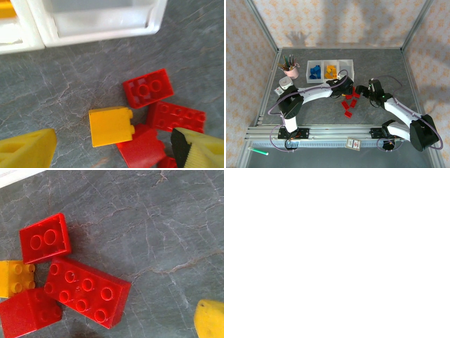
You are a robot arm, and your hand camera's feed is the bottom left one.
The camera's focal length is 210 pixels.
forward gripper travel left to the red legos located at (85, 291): 51 millimetres.
